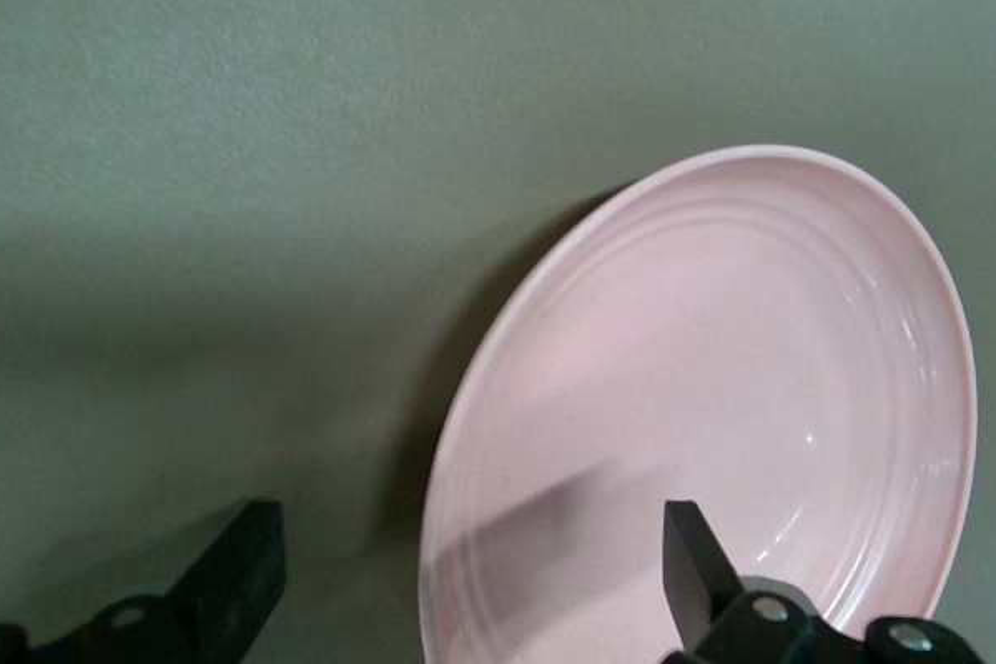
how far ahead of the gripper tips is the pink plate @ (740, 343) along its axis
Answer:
Approx. 4.0 cm.
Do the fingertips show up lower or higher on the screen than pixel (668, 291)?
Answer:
The fingertips are lower in the picture.
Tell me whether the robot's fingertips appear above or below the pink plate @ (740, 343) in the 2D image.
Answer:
In the 2D image, the robot's fingertips are below the pink plate @ (740, 343).
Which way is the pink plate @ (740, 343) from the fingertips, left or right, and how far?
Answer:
8.0 cm right to line up with the pink plate @ (740, 343).
